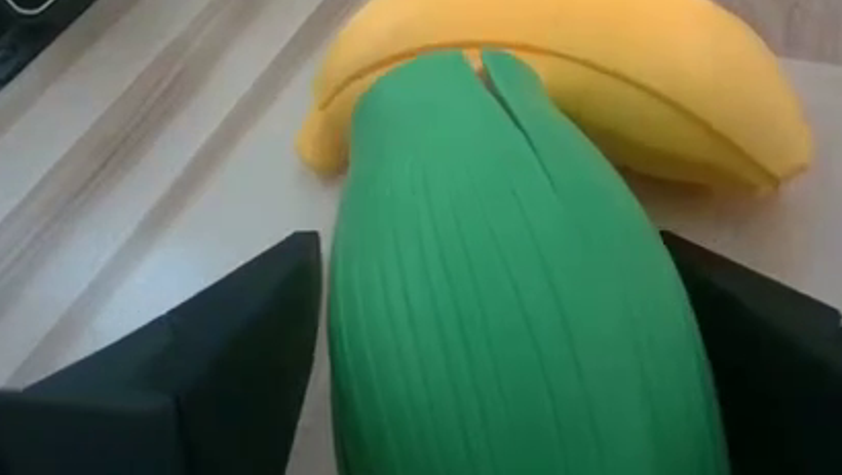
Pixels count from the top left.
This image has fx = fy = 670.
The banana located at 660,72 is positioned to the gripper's right.
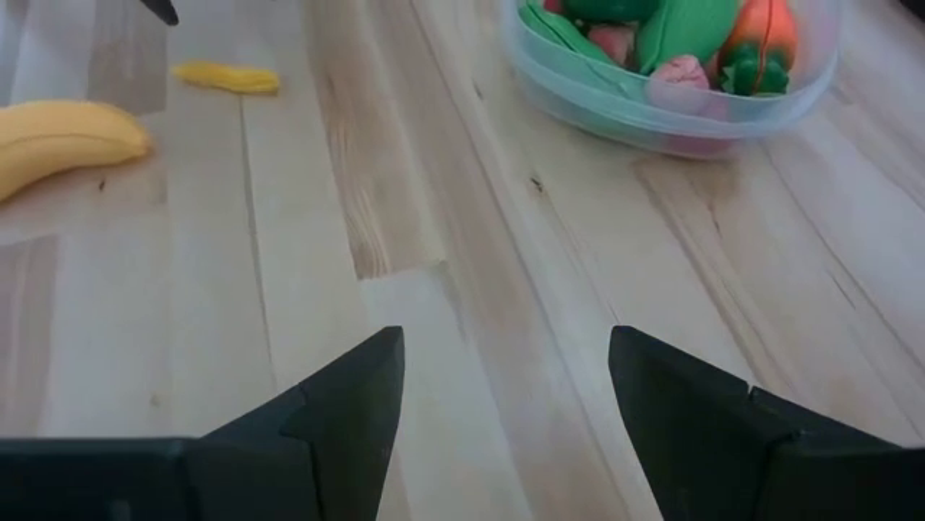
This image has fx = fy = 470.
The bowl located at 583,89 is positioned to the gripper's right.
